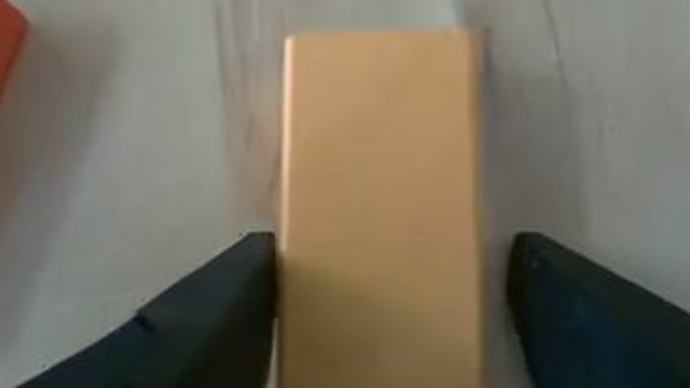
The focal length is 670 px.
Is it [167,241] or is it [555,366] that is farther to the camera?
[167,241]

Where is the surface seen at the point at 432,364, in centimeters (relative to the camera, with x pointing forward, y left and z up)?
(9.3, -1.2, -2.3)

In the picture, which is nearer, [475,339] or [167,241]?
[475,339]

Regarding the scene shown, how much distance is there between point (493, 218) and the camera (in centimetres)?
11.1

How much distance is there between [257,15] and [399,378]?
0.067 metres

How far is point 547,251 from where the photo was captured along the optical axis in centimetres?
9.9

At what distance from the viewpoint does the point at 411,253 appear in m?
0.095

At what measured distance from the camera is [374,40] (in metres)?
0.099

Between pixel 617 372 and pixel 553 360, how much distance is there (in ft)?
0.053

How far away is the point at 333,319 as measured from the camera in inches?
3.69

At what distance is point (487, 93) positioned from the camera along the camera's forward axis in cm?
11.5

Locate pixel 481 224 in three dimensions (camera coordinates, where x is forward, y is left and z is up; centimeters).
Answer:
(9.7, -2.0, -0.4)

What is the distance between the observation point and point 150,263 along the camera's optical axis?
0.113 metres

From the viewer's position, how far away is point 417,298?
94 mm

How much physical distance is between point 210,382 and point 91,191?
0.059 metres

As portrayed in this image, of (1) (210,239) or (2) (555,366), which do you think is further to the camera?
(1) (210,239)

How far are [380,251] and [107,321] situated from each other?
0.049 m

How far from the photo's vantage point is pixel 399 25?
4.61 inches

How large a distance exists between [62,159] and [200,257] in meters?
0.030

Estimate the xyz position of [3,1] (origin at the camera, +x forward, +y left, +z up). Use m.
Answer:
(0.113, 0.059, 0.033)
